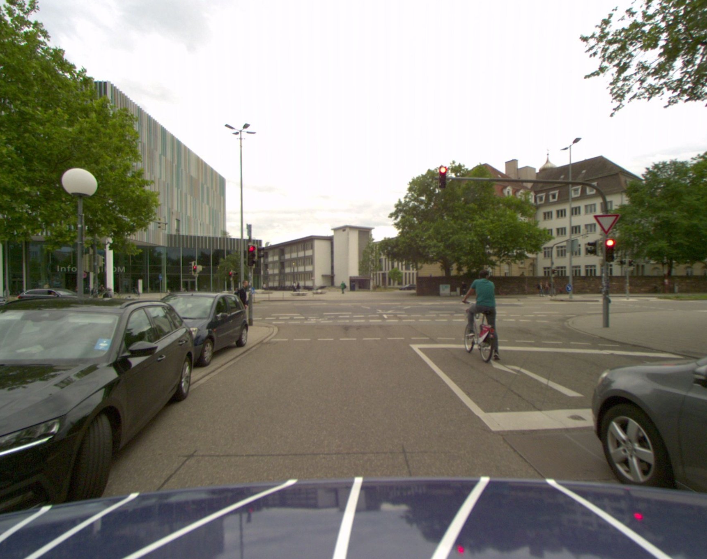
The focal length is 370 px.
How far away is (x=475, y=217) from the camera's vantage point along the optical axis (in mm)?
43828

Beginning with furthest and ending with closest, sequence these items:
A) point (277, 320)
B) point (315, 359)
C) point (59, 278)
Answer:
1. point (59, 278)
2. point (277, 320)
3. point (315, 359)

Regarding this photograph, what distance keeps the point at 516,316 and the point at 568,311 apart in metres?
4.93

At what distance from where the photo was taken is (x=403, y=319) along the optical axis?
17.2 metres

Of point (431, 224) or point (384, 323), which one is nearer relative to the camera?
point (384, 323)

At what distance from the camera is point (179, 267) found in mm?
64824

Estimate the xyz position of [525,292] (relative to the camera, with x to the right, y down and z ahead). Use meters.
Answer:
(21.18, 1.61, 45.44)

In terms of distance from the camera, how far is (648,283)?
46.8m

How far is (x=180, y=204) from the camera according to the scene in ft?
225

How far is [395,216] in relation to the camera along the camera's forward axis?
49570mm

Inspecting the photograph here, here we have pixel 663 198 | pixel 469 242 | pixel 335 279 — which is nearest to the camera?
pixel 469 242

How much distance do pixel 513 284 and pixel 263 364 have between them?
42.7 m

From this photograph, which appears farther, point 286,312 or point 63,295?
point 63,295

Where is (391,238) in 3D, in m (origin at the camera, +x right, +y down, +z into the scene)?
(4.88, -5.03, 46.98)

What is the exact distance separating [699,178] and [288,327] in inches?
2232

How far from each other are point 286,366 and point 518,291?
43128 millimetres

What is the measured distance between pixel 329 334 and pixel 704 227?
5083cm

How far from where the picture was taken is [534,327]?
1447 cm

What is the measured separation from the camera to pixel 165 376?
4.56m

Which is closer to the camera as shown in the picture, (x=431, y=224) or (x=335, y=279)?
(x=431, y=224)

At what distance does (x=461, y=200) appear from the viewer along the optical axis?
47700 mm

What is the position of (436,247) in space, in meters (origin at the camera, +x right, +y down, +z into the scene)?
(8.92, -3.36, 39.76)

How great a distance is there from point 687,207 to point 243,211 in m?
50.1
